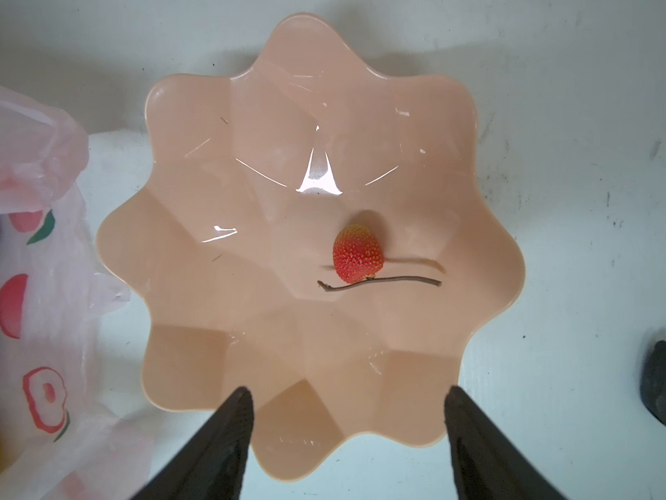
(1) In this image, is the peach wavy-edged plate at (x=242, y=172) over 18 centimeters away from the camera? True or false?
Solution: True
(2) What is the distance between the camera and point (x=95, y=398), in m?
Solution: 0.269 meters
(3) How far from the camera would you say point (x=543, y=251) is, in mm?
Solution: 209 millimeters
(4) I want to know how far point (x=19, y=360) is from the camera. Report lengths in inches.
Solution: 10.9 inches
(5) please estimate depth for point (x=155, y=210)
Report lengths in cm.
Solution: 20.1 centimeters
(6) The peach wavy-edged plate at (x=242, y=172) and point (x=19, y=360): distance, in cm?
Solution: 27.9 centimeters
